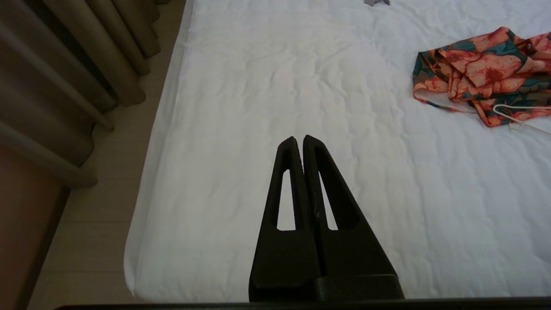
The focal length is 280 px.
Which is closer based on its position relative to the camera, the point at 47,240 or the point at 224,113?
the point at 224,113

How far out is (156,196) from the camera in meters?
0.573

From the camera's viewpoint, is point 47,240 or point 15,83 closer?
point 15,83

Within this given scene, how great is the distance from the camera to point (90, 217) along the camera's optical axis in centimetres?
120.1

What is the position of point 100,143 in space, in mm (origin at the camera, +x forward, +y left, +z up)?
(1395, 882, 75)

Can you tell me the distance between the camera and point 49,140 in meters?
1.087

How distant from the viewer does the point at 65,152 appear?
1175 millimetres

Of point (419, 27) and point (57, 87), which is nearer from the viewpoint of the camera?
point (419, 27)

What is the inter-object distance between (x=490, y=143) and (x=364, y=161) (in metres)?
0.283

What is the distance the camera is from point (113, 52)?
1263 mm

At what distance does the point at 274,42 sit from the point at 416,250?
0.639 m

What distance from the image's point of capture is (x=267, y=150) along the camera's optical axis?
634 mm

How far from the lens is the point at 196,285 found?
0.505 meters

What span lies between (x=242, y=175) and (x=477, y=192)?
1.591 feet

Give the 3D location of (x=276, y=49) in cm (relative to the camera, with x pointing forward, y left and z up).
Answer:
(78.7, -0.2, 30.8)

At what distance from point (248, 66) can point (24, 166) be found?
0.940m

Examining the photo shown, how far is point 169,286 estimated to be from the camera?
508 millimetres
